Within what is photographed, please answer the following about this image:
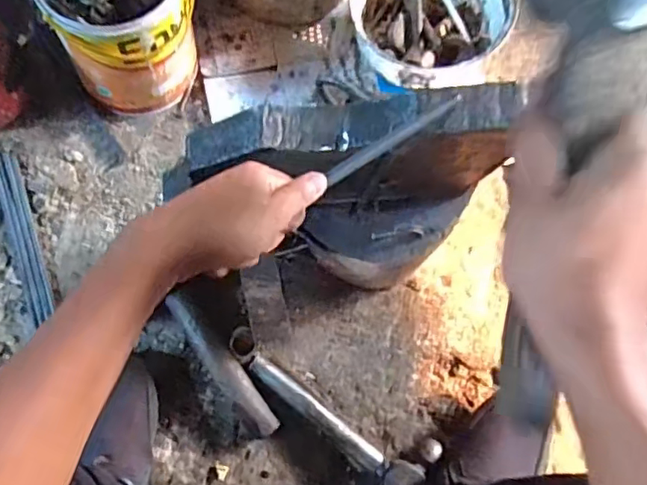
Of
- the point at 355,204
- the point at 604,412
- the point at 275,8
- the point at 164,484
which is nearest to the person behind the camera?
the point at 604,412

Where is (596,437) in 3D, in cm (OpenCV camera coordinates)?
(12.2, 8.9, 27.1)

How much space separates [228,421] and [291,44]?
21.55 inches

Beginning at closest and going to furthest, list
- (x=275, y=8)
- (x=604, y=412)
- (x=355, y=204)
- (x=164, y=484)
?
(x=604, y=412) → (x=355, y=204) → (x=164, y=484) → (x=275, y=8)

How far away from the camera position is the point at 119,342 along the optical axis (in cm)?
28.7

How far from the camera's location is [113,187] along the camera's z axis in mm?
770

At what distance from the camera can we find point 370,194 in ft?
1.934

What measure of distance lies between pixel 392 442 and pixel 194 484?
24.3cm

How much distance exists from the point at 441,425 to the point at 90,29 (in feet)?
2.066

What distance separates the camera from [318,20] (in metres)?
0.874

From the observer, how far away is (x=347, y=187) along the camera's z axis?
0.583 meters

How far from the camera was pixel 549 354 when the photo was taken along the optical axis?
28.3 cm

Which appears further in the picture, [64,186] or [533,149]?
[64,186]

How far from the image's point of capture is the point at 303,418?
68.5 cm

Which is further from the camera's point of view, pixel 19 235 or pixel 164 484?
pixel 19 235

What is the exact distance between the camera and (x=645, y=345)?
0.279 meters

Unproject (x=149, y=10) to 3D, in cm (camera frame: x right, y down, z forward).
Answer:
(-20.0, -26.6, 65.4)

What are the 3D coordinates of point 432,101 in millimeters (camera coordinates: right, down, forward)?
(77, -101, 430)

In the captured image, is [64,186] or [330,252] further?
[64,186]

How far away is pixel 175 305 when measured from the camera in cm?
68.5

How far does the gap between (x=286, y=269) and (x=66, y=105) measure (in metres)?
0.397

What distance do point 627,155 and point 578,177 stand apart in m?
0.022

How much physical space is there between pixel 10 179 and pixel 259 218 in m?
0.568
